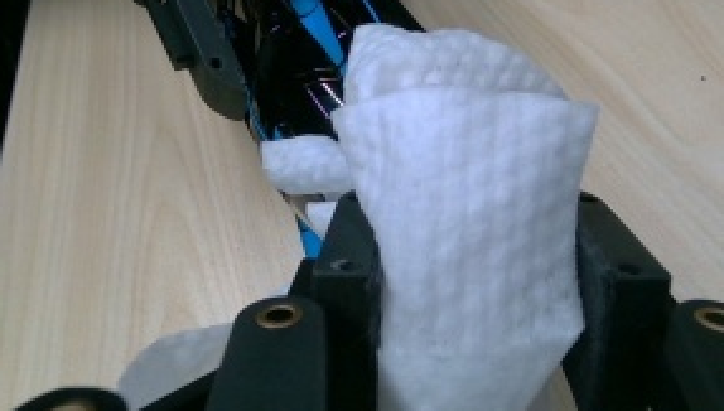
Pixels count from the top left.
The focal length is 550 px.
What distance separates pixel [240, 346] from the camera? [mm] Its depth is about 64 millimetres.
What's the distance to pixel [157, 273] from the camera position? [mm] 180 millimetres or so.
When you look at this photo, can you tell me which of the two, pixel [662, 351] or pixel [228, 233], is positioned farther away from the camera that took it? Pixel [228, 233], it's more distant.
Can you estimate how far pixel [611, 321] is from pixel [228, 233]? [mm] Close to 136 millimetres.
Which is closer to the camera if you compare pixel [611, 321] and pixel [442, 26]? Should be pixel [611, 321].
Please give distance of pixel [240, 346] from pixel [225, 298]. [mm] The distance is about 108 millimetres.
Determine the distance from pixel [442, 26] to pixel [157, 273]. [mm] I get 138 millimetres.
